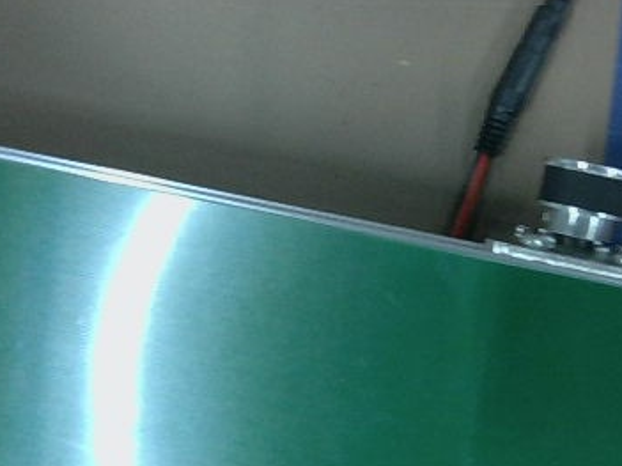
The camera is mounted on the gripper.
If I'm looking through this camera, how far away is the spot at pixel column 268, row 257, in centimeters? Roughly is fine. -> 22 centimeters
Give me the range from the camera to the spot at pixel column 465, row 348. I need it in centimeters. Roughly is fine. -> 21 centimeters
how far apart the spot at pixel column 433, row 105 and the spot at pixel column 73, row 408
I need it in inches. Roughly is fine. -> 6 inches
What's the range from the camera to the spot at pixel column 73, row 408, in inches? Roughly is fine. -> 9 inches
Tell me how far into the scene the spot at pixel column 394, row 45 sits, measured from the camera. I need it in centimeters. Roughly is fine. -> 28 centimeters
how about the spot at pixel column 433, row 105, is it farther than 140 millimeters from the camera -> Yep
